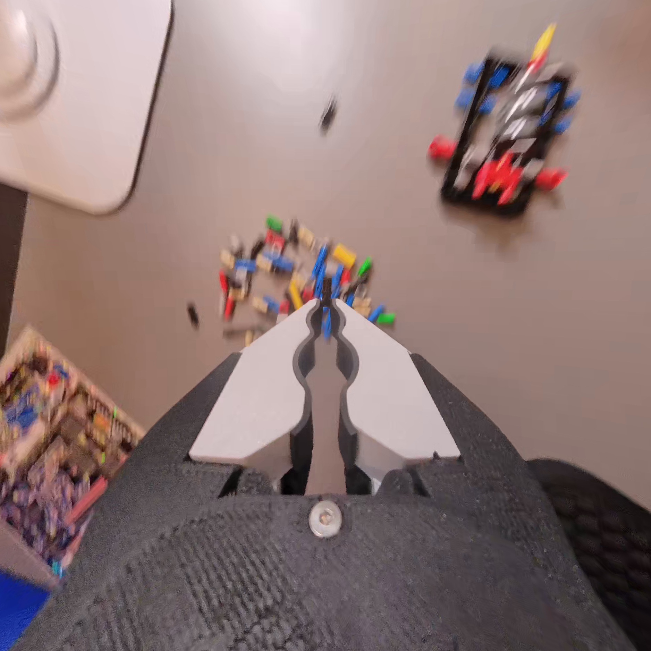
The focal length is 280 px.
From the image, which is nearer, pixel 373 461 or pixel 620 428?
pixel 373 461

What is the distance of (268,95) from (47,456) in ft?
1.131

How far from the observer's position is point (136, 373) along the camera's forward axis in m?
0.230

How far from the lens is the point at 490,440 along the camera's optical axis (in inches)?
2.67

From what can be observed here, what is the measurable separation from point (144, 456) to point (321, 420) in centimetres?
16.9

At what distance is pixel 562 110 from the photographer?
183mm

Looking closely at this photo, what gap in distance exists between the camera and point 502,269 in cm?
19.8

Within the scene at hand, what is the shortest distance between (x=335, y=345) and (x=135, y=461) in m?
0.160

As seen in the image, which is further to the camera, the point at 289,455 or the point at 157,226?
the point at 157,226

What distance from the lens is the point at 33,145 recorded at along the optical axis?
0.695 ft

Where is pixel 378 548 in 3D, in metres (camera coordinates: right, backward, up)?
(0.009, -0.046, -0.037)

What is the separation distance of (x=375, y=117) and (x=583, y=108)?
134 millimetres

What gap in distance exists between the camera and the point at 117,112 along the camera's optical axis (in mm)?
205

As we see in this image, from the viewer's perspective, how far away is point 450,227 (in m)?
0.198

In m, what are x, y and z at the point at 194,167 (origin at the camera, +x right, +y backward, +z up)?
(-0.097, -0.208, 0.116)

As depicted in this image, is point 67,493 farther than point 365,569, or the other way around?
point 67,493

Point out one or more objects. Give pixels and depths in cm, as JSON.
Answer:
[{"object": "model", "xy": [499, 139], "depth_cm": 16.4}, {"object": "small black pin", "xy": [327, 287], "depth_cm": 16.1}]

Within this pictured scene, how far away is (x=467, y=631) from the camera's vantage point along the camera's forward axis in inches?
1.50
